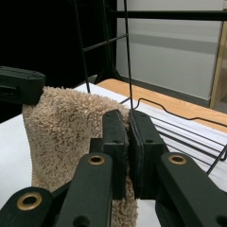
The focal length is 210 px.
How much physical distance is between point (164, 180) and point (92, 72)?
170.8 cm

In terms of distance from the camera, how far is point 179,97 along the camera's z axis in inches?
65.35

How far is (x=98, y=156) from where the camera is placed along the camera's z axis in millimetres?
72

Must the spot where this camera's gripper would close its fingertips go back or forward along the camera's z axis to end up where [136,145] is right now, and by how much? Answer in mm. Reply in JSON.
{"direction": "back", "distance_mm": 30}

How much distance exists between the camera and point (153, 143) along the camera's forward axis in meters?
0.08

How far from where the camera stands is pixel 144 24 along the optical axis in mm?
1581

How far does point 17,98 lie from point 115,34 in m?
1.52

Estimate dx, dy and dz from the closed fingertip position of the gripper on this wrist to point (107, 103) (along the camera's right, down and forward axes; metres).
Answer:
(-0.009, -0.013, 0.027)

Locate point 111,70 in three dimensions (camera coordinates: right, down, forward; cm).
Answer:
(-2.0, -33.6, 160.7)

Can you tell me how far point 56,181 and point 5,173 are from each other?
9.59 inches

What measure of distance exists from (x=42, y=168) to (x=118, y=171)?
127 millimetres

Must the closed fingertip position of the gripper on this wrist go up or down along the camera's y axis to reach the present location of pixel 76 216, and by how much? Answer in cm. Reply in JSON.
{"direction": "down", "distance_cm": 1.7}

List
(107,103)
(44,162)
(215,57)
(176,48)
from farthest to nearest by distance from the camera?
(176,48) > (215,57) > (44,162) > (107,103)

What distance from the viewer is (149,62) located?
1705 mm

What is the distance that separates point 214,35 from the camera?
1283mm

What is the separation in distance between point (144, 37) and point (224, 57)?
0.60 meters

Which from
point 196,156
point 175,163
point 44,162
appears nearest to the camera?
point 175,163

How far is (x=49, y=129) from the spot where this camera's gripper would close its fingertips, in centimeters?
7.7

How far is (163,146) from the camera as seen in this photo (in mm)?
78

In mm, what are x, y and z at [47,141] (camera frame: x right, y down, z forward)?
(-55, 23, 170)

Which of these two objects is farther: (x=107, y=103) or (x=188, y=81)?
(x=188, y=81)

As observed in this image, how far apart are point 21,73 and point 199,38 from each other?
55.74 inches

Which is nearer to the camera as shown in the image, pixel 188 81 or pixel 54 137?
pixel 54 137

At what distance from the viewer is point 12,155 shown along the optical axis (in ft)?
1.34

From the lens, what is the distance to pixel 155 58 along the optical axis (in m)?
1.65

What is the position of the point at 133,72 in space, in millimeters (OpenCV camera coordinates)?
(174, -374, 1876)

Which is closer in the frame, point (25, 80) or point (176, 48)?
point (25, 80)
